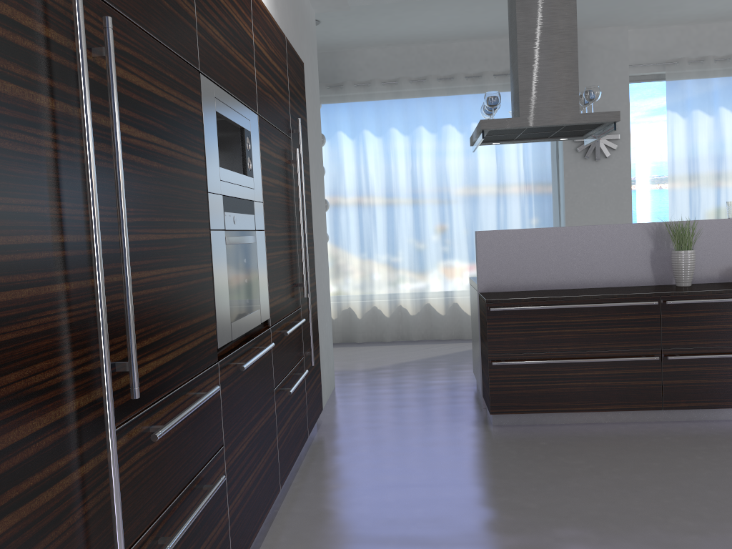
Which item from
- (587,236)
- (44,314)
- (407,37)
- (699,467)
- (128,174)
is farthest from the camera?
(407,37)

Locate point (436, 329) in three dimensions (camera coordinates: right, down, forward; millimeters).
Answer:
(843, 654, 7585)

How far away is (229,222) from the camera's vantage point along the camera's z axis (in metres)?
2.42

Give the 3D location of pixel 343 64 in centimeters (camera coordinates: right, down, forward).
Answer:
(-27, -250, 754)

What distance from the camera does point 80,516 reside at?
130 cm

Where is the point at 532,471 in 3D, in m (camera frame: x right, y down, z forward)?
(0.90, 1.06, 3.41)

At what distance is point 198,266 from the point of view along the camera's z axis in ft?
6.77

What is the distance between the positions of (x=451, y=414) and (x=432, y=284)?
10.4 ft

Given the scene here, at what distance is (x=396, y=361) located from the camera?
6510 millimetres

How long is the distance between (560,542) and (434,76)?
5.83m

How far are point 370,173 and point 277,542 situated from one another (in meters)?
5.37

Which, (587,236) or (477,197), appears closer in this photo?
(587,236)

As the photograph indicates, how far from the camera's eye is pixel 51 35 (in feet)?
4.17

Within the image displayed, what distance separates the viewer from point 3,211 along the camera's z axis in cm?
110

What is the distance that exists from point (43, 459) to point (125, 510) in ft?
1.24

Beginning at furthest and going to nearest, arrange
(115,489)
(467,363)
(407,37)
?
(407,37)
(467,363)
(115,489)

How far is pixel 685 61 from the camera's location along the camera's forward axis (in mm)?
7130

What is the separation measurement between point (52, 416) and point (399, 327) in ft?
21.4

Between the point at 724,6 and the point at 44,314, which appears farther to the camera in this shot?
the point at 724,6

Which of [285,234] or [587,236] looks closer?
[285,234]

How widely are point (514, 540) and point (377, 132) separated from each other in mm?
5556

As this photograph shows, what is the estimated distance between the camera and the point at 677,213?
7294 mm

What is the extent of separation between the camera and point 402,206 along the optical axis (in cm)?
754
